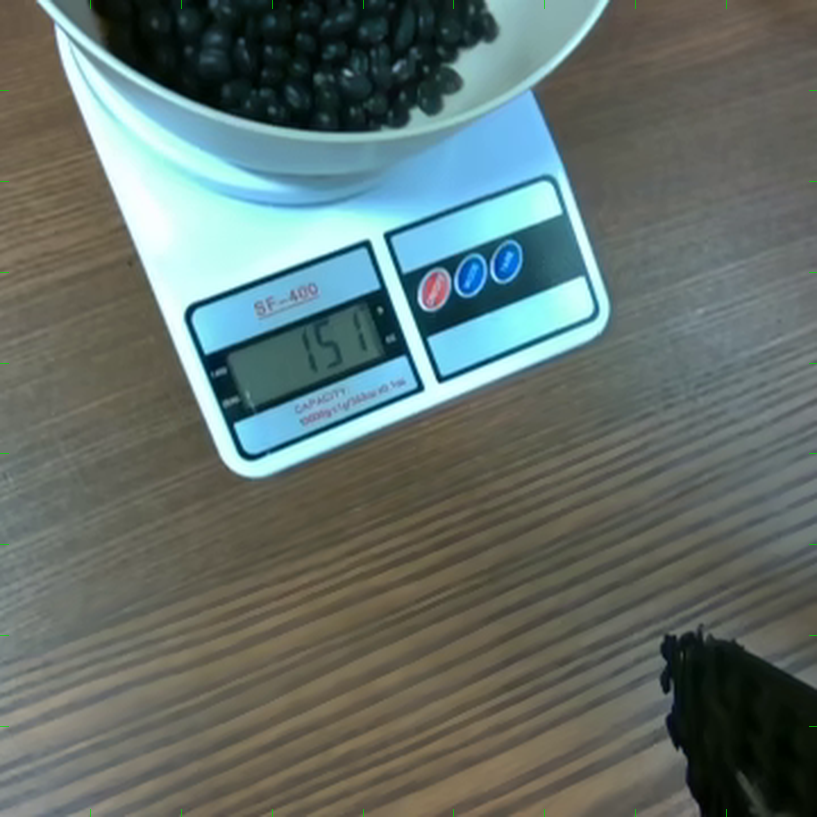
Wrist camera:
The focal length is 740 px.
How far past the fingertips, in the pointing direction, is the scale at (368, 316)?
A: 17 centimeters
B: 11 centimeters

A

